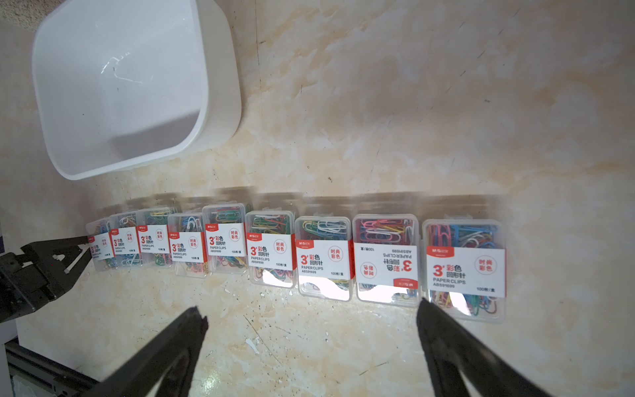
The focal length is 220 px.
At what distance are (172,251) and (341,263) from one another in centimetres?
20.3

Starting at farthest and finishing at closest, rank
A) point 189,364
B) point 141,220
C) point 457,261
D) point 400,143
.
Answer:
point 141,220 → point 400,143 → point 457,261 → point 189,364

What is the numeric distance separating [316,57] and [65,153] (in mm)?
311

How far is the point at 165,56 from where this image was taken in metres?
0.27

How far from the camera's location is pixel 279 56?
22.4 cm

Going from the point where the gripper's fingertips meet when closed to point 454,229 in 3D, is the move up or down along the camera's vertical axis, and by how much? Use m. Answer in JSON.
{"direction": "up", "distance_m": 0.026}

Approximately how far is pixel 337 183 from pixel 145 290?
325 millimetres

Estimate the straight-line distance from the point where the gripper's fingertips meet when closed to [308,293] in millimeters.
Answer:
123

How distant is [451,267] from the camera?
0.16 meters

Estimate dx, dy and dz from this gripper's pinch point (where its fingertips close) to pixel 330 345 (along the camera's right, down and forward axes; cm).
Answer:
(2.0, 9.9, 13.8)

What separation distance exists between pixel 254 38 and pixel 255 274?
227 millimetres

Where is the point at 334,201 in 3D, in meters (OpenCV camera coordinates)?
(0.023, 0.007, 0.217)

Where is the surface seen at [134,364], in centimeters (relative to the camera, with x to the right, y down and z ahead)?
(-5.2, 4.7, 6.5)

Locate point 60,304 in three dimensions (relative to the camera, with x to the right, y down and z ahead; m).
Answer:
(-0.465, 0.193, 0.411)

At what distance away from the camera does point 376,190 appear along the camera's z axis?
0.667ft

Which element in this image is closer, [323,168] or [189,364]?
[189,364]

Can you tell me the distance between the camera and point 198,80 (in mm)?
260

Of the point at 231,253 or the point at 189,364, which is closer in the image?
the point at 189,364

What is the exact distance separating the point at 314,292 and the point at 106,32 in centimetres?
37.5

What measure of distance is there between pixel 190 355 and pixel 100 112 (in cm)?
36.5

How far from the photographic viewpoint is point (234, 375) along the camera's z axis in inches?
11.11

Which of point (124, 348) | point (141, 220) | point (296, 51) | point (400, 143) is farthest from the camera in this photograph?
point (124, 348)

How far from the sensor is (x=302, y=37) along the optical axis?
215 millimetres

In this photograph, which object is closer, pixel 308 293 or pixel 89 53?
pixel 308 293

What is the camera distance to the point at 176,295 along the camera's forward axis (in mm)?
306

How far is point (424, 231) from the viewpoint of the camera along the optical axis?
17.4 centimetres

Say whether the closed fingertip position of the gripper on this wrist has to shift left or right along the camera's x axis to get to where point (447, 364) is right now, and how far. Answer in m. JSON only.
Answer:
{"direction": "right", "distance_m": 0.050}
